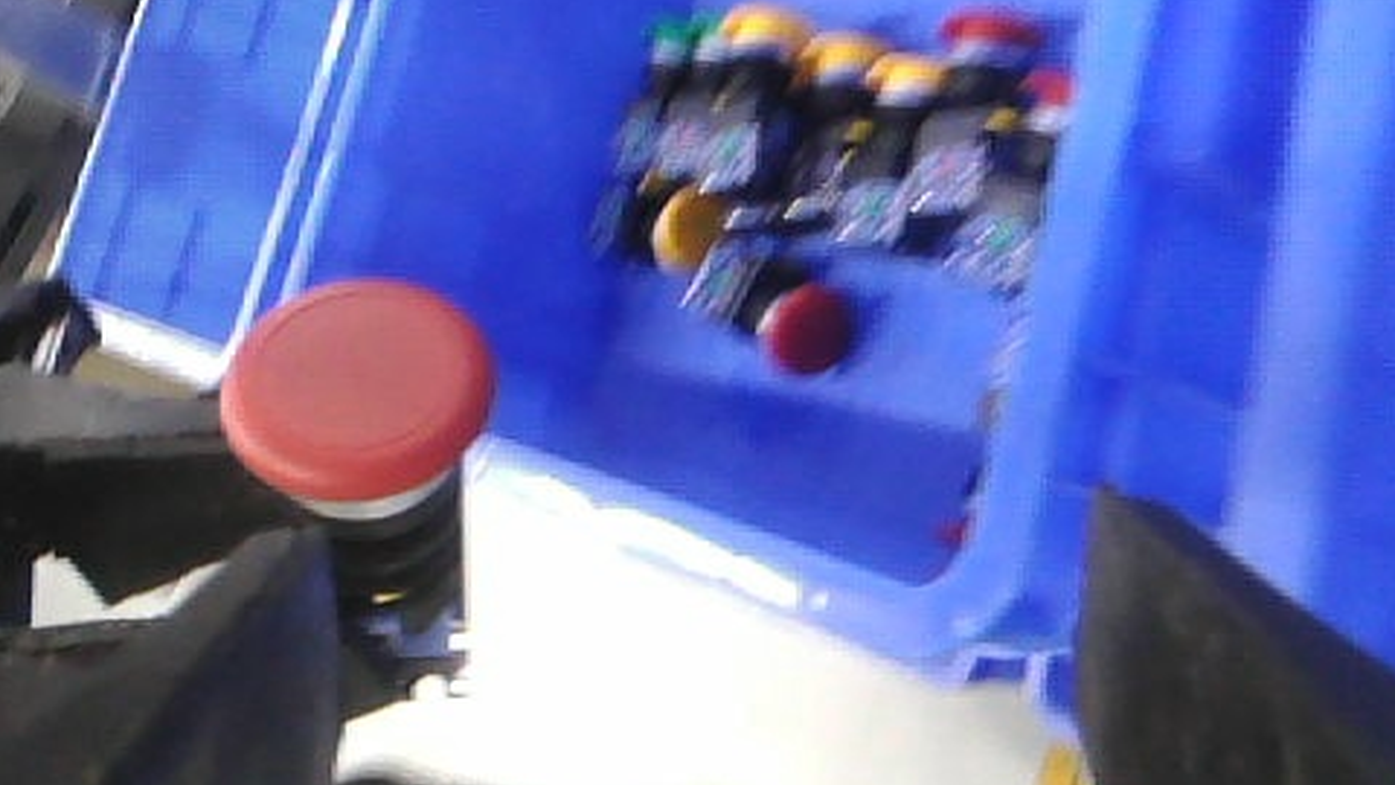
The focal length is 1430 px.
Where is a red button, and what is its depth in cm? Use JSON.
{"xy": [358, 391], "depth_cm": 20.9}
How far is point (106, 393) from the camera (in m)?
0.262
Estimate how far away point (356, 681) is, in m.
0.233
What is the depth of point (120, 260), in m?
0.993
